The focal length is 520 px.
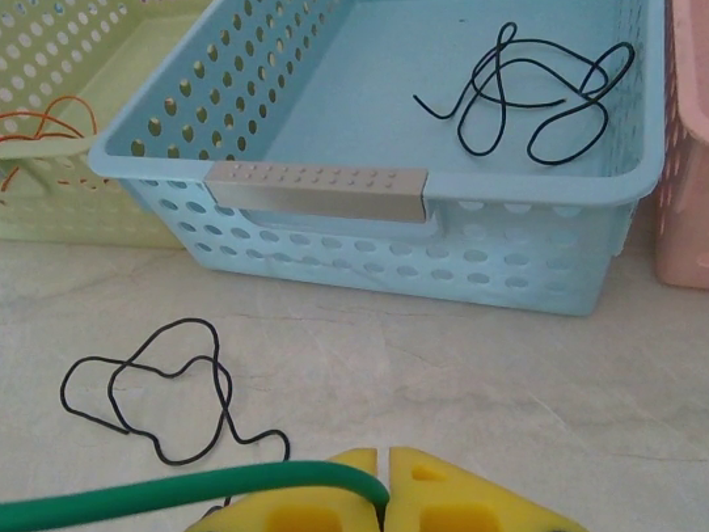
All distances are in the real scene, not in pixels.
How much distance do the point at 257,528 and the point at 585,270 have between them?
0.148m

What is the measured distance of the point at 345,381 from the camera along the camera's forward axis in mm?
215

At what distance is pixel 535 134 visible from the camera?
0.267 meters

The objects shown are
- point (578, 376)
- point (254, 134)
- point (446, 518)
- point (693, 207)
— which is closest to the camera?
point (446, 518)

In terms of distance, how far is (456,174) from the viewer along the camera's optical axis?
0.154 meters

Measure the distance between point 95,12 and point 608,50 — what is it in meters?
0.411

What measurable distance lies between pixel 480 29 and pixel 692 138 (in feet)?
0.774

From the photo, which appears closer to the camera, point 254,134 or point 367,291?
point 367,291

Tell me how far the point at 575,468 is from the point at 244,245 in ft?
0.530

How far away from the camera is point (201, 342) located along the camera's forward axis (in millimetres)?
247

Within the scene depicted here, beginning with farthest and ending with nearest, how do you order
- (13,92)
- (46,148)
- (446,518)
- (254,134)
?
(13,92) > (254,134) > (46,148) > (446,518)

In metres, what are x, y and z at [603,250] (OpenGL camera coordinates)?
(0.081, 0.005, -0.163)

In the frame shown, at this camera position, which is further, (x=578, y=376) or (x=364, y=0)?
(x=364, y=0)

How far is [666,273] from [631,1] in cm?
13.6

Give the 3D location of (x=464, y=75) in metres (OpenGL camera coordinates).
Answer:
(0.069, 0.118, -0.321)

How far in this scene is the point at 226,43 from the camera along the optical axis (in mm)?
284

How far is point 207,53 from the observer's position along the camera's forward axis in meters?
0.268

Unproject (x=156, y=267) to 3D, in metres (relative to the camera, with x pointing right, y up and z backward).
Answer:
(-0.109, -0.001, -0.287)

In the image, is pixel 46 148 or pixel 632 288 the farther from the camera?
pixel 46 148

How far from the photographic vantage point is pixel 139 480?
211mm

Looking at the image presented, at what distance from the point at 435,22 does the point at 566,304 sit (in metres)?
0.255

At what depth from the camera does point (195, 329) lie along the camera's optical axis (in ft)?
0.829

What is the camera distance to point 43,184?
0.836ft
